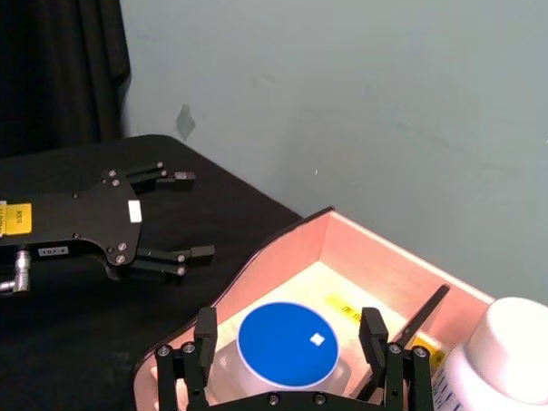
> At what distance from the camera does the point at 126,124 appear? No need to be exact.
It's roughly 94 centimeters from the lens.
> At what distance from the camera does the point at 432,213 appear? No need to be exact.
It's roughly 42 centimeters from the lens.
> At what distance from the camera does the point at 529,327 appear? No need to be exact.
It's roughly 14 centimeters from the lens.
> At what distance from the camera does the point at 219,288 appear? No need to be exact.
It's roughly 41 centimeters from the lens.
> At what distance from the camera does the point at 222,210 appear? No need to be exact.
It's roughly 55 centimeters from the lens.
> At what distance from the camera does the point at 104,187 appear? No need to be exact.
It's roughly 28 centimeters from the lens.
